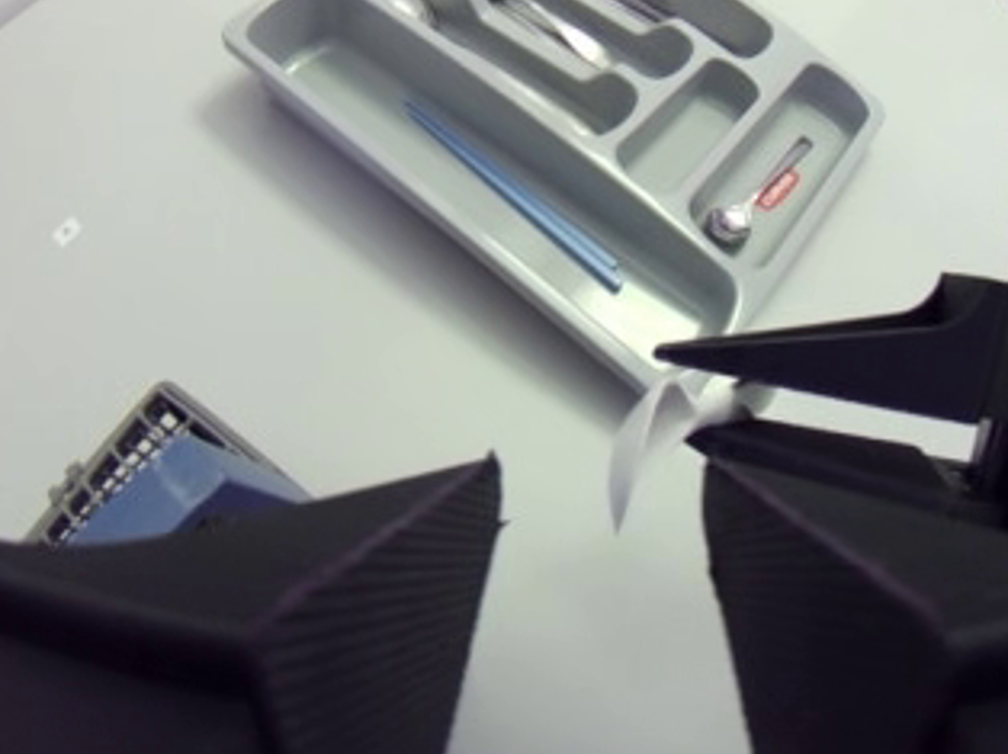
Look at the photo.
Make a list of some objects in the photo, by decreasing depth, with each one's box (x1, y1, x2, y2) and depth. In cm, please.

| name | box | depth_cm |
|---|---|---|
| metal spoon | [703, 135, 812, 250] | 43.3 |
| blue chopstick | [404, 99, 623, 292] | 41.6 |
| blue box | [64, 433, 308, 545] | 13.9 |

